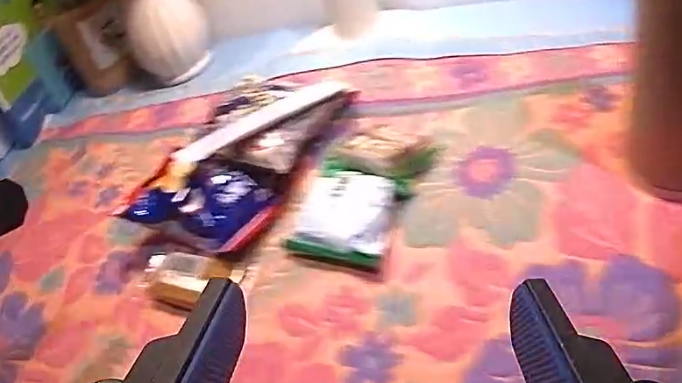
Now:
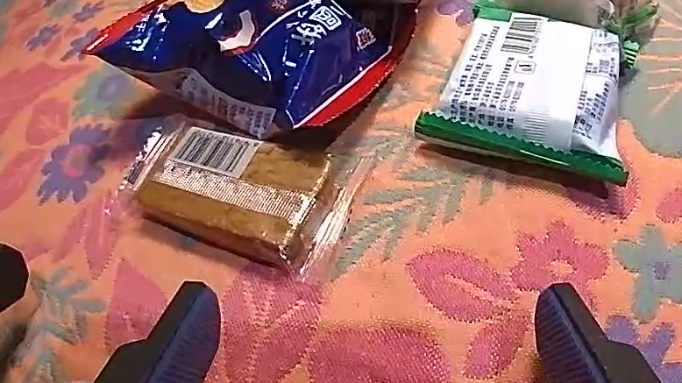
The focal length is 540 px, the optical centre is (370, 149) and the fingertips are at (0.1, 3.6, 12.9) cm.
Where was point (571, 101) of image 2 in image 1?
[358, 225]
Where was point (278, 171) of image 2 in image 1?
[219, 272]
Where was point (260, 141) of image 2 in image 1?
[210, 257]
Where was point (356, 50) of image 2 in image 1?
[256, 204]
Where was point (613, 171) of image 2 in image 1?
[370, 260]
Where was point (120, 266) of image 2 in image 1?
[146, 326]
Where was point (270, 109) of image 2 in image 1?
[213, 239]
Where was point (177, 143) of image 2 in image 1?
[168, 261]
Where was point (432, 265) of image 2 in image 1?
[286, 312]
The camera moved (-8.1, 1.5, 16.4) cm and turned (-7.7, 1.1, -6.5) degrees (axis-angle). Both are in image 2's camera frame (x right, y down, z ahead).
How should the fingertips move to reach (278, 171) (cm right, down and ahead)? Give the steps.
In image 1: (219, 272)
Lens distortion: too large to triangulate
Depth by eye ≈ 16.7 cm
Right of the camera = (x - centre x) × depth / focal length = (278 - 370) × 16.7 / 540 = -2.8 cm
Down from the camera = (y - centre y) × depth / focal length = (171 - 149) × 16.7 / 540 = 0.7 cm
Offset = (right, down, depth) - fingertips = (-2.8, 0.7, 16.7) - (0.1, 3.6, 12.9) = (-2.9, -2.9, 3.8) cm
If I closed now, would that point be between the fingertips? no
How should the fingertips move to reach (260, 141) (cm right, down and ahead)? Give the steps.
In image 1: (210, 257)
Lens distortion: too large to triangulate
Depth by eye ≈ 17.7 cm
Right of the camera = (x - centre x) × depth / focal length = (260 - 370) × 17.7 / 540 = -3.6 cm
Down from the camera = (y - centre y) × depth / focal length = (141 - 149) × 17.7 / 540 = -0.3 cm
Offset = (right, down, depth) - fingertips = (-3.6, -0.3, 17.7) - (0.1, 3.6, 12.9) = (-3.7, -3.9, 4.8) cm
If I closed now, would that point be between the fingertips? no
